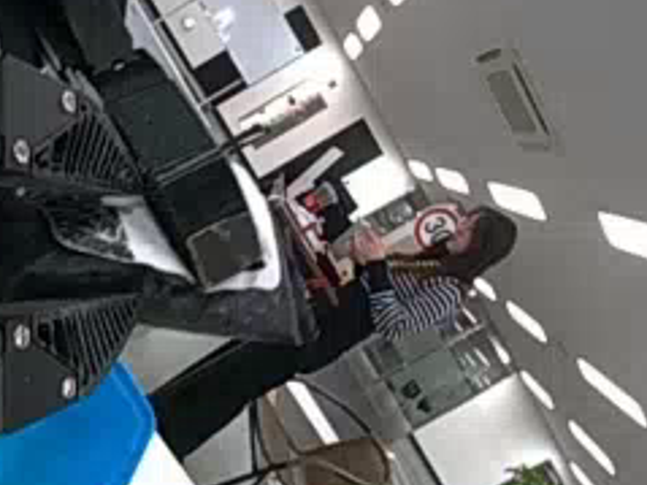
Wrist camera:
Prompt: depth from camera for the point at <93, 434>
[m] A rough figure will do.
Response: About 0.54 meters

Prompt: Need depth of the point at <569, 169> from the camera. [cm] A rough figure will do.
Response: About 408 centimeters

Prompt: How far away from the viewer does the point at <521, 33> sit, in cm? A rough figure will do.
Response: About 379 centimeters

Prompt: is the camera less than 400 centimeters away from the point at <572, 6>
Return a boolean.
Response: True

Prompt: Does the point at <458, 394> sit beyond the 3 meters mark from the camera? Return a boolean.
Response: True

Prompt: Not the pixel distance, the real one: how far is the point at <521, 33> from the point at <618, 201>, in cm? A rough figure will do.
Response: About 125 centimeters

